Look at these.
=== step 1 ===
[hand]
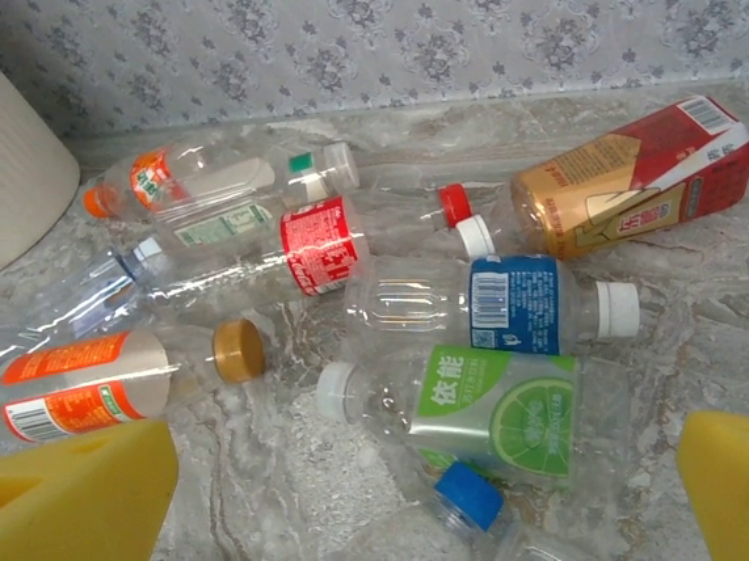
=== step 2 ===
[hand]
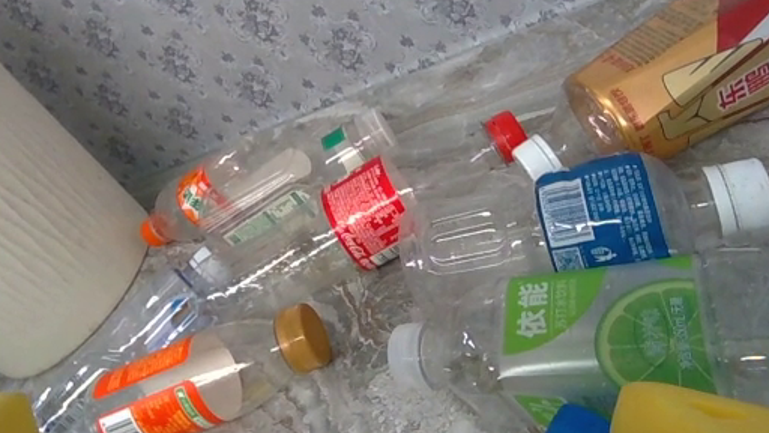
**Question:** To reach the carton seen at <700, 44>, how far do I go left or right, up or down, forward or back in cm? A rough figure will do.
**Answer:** right: 18, up: 2, forward: 21

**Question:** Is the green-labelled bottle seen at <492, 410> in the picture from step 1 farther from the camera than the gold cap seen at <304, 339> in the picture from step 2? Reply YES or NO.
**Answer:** NO.

